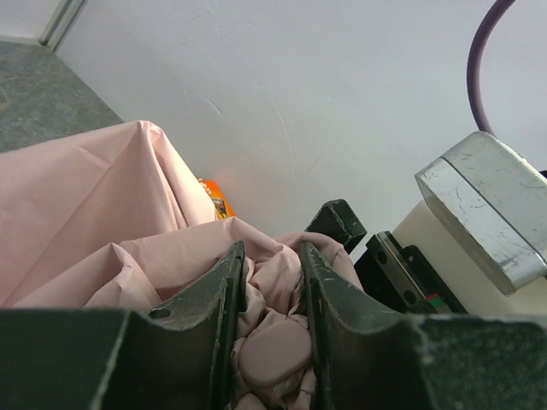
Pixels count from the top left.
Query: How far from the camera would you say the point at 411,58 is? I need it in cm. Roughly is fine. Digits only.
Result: 67
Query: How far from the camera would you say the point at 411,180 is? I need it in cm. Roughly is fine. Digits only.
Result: 76
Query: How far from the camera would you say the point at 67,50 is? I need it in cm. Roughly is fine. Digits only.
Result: 77
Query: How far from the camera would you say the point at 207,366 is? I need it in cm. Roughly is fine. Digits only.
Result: 6
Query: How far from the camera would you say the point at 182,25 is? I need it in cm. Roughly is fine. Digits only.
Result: 71
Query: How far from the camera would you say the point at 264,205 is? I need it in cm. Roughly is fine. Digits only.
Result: 84
